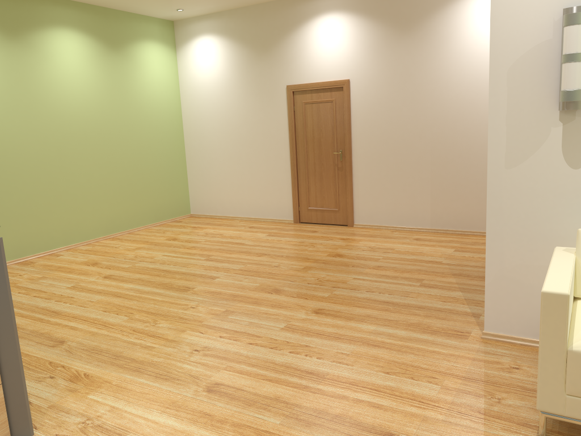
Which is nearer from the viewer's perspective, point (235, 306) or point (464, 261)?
point (235, 306)

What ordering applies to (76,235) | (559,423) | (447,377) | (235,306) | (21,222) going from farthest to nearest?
(76,235) → (21,222) → (235,306) → (447,377) → (559,423)

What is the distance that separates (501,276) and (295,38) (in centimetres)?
517

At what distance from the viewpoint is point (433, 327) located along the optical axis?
12.3ft

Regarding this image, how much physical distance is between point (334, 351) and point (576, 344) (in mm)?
1570

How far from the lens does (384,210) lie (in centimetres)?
716

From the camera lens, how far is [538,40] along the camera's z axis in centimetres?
303

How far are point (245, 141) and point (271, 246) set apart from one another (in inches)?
92.1

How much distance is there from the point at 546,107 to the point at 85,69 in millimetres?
6146

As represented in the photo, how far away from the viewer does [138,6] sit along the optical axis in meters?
7.37

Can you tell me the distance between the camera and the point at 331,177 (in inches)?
296

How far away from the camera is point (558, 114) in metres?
3.05

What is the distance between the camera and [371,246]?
6.24m

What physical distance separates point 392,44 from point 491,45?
370 cm

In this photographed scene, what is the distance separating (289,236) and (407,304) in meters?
3.02

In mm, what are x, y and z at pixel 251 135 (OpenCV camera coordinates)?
(-635, -1320, 8103)

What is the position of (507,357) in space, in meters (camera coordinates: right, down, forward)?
(1.40, 0.90, 3.24)

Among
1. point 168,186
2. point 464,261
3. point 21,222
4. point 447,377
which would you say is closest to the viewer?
point 447,377

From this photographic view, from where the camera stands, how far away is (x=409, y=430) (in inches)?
99.9

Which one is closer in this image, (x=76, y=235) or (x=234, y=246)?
(x=234, y=246)

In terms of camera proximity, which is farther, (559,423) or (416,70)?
(416,70)

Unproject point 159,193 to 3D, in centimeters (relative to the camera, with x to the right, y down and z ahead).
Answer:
(-219, -40, 840)

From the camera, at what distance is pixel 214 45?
814 centimetres
